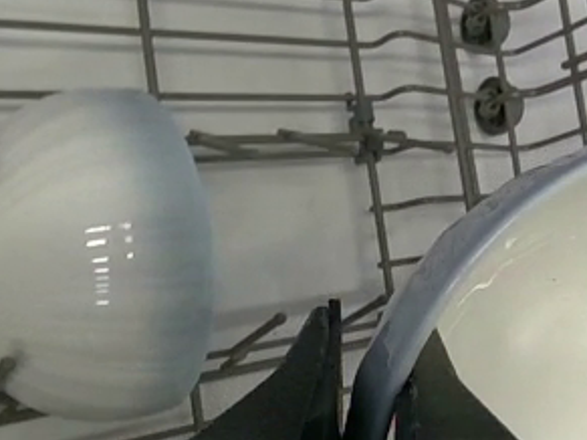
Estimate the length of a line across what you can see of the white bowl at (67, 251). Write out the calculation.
Physical size ≈ 10.2 cm
Edge pixels: (58, 93), (75, 415)
Size in pixels = sqrt((75 - 58)^2 + (415 - 93)^2) = 322 px
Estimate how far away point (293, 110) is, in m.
0.405
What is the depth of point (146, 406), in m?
0.256
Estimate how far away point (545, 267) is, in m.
0.167
